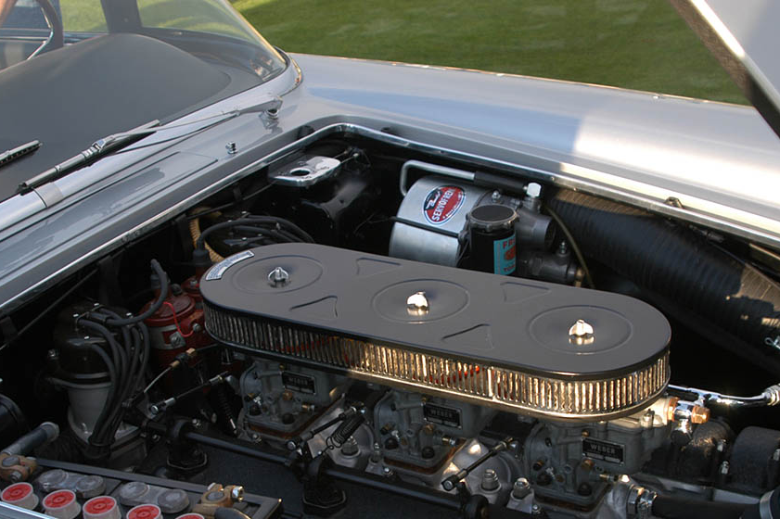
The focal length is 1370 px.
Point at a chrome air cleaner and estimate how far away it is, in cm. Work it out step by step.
Position in the image: (441, 331)
Edge pixels: (201, 289), (669, 373)
Size in pixels = sqrt((669 - 201)**2 + (373 - 289)**2) = 475 px
True size ~ 48.1 cm
Depth = focal length * true size / size in pixels = 1370 * 48.1 / 475 = 138.7 cm
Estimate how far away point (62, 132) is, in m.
1.714
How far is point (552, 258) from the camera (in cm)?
176.0
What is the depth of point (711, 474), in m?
1.471
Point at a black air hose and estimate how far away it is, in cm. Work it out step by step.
Position in the image: (697, 510)
Edge pixels: (652, 506), (755, 505)
Size in pixels = sqrt((755 - 652)**2 + (506 - 505)**2) = 103 px
True size ~ 10.3 cm
Depth = focal length * true size / size in pixels = 1370 * 10.3 / 103 = 137.0 cm
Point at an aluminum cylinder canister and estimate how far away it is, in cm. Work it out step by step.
Position in the image: (434, 220)
Edge pixels: (404, 259), (463, 182)
Size in pixels = sqrt((463 - 404)**2 + (259 - 182)**2) = 97 px
True size ~ 12.7 cm
Depth = focal length * true size / size in pixels = 1370 * 12.7 / 97 = 179.4 cm
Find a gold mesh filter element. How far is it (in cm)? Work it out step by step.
Position in the image: (448, 371)
Edge pixels: (209, 329), (649, 401)
Size in pixels = sqrt((649 - 209)**2 + (401 - 329)**2) = 446 px
True size ~ 44.0 cm
Depth = focal length * true size / size in pixels = 1370 * 44.0 / 446 = 135.2 cm
